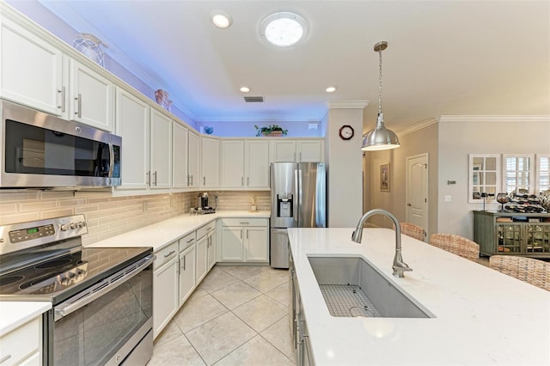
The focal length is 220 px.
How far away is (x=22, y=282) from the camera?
113 cm

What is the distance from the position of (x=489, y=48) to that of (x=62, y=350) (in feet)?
12.6

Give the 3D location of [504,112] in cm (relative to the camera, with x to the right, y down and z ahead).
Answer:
(421, -129, 399)

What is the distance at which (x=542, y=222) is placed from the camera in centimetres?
382

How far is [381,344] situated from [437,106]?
427 centimetres

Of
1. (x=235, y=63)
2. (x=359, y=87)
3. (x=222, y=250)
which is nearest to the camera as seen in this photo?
(x=235, y=63)

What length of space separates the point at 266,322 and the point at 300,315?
132 cm

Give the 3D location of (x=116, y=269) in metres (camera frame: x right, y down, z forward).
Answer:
(-1.00, 0.54, 1.37)

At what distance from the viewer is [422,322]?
0.79m

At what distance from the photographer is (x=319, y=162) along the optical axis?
3506mm

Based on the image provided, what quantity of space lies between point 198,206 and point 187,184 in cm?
102

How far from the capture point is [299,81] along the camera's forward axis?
2764 mm

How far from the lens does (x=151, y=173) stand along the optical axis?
2.22m

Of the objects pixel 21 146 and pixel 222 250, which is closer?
pixel 21 146

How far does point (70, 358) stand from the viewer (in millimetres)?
1085

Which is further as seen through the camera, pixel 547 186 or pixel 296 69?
pixel 547 186

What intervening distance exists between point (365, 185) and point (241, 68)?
240 inches

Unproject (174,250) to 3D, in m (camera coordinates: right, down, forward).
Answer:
(-1.00, 0.67, 2.16)

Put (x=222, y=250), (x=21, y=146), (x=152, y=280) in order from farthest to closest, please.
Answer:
(x=222, y=250)
(x=152, y=280)
(x=21, y=146)

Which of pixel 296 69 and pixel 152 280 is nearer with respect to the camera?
pixel 152 280

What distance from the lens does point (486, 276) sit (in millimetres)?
1199

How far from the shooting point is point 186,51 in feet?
7.20

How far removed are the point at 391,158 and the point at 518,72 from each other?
141 inches
